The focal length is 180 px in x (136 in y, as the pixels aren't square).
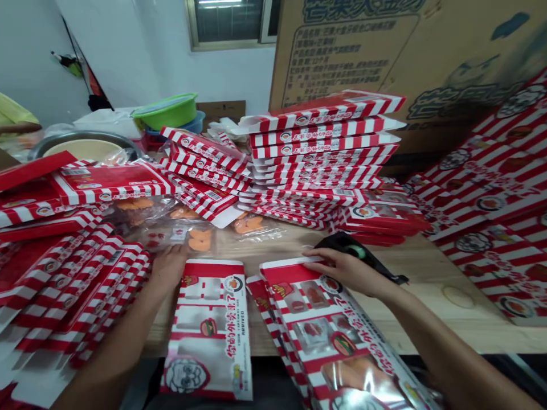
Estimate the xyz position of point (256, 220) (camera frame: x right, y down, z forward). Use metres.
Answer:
(-0.048, 0.057, 0.502)

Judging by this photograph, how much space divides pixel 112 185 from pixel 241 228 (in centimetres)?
32.5

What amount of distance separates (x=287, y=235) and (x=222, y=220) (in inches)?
7.12

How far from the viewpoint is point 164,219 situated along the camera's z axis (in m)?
0.427

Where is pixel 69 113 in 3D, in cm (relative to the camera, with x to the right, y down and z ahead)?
(-177.7, -109.4, 114.1)

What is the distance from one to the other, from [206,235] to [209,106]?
1.767 meters

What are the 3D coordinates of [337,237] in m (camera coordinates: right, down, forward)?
(0.129, 0.094, 0.450)

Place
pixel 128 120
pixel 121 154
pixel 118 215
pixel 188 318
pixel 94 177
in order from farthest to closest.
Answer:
pixel 128 120 > pixel 121 154 > pixel 118 215 > pixel 188 318 > pixel 94 177

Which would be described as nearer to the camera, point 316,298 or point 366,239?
point 316,298

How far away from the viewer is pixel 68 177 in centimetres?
22.3

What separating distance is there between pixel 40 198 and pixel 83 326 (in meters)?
0.280

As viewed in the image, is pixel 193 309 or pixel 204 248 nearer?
pixel 193 309

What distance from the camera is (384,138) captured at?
361mm

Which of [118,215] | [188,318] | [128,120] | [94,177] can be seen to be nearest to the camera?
[94,177]

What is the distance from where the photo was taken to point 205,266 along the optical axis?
1.226 ft

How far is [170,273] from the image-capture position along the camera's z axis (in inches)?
11.43

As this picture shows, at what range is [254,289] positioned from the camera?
353 millimetres

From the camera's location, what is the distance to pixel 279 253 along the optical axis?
45.5 cm

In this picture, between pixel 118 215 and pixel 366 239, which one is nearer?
pixel 118 215

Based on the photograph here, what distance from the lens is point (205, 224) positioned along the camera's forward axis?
0.443 m

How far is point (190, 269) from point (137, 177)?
0.287 metres

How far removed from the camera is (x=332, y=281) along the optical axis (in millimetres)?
350

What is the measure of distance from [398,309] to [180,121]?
0.940m
